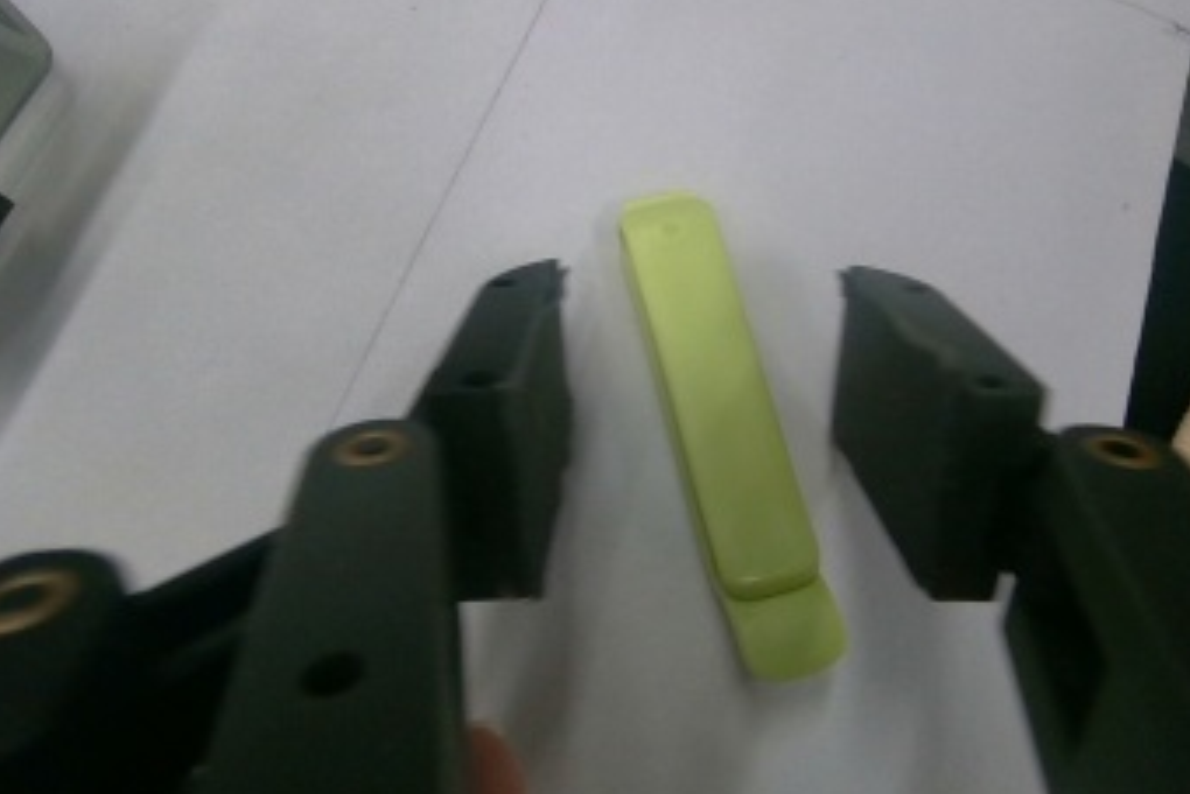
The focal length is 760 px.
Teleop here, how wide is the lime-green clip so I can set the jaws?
I'd estimate 1.3 centimeters.
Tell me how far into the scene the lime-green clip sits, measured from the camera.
It's roughly 9.9 centimeters from the lens.
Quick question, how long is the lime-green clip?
Somewhere around 6.7 centimeters.
